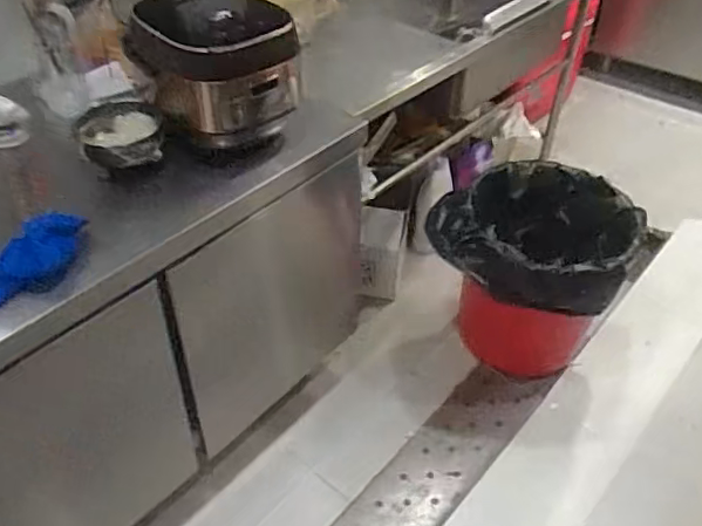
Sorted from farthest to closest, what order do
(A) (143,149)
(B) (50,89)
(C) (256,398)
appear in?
(C) (256,398) → (B) (50,89) → (A) (143,149)

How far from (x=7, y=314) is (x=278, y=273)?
4.259ft

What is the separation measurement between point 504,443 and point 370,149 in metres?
0.925

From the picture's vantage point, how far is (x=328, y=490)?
5.564 ft

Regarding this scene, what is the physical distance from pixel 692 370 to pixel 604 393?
13.30 inches

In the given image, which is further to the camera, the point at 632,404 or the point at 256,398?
the point at 256,398

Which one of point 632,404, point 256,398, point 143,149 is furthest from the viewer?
point 256,398

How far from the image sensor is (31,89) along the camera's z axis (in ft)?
5.240

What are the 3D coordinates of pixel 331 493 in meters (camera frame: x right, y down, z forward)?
(-0.051, 0.580, 1.689)

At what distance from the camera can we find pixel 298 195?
2135mm

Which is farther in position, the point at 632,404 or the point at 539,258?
the point at 632,404

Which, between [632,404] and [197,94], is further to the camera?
[632,404]

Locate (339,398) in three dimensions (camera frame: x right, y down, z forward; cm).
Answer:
(-3.4, 38.7, 190.6)

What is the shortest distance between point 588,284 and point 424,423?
1.871 feet

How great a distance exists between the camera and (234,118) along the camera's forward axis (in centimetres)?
128.3

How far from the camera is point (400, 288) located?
224.4 cm

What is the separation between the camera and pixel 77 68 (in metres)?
1.540

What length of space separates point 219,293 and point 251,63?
1314 mm

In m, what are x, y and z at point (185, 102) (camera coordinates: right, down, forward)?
(-0.320, -0.311, 1.277)

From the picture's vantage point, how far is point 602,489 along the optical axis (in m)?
1.739

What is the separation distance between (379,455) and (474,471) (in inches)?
9.74

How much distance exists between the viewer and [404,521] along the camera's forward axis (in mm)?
1638

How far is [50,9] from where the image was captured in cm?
146.2
